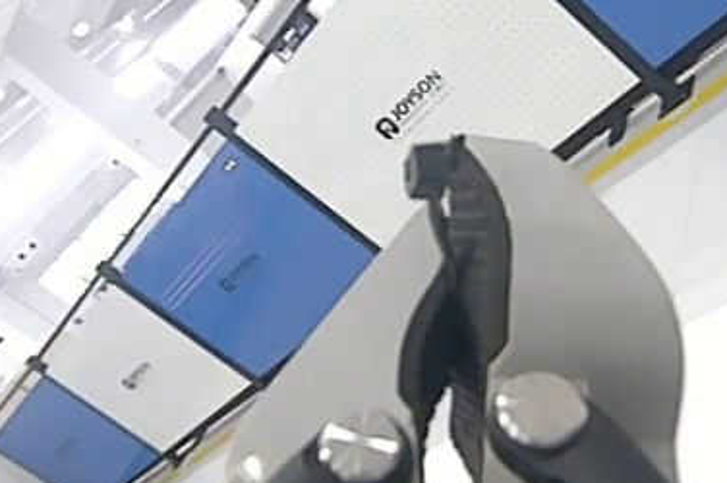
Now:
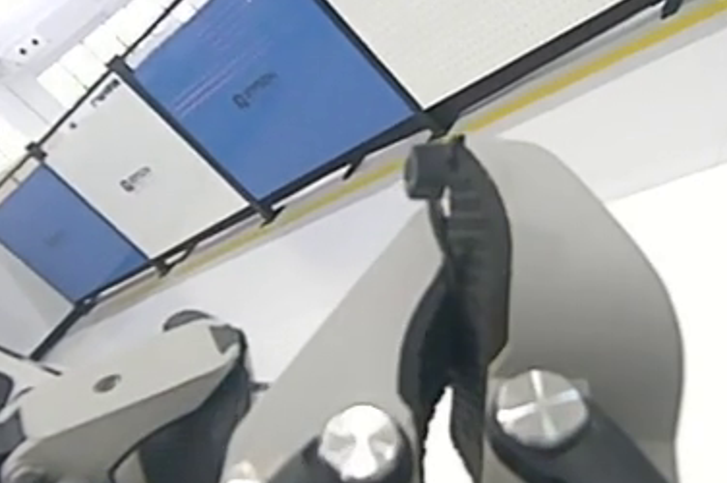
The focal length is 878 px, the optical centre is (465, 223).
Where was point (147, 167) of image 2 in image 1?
[147, 362]
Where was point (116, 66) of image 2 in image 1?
[105, 270]
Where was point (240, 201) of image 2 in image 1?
[241, 381]
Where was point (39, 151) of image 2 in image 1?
[40, 364]
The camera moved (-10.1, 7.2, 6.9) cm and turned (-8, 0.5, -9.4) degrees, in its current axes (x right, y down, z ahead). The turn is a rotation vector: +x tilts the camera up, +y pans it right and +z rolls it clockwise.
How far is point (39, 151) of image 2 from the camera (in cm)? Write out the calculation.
In image 1: (40, 364)
Lens distortion: too large to triangulate
Estimated depth ≈ 436.0 cm
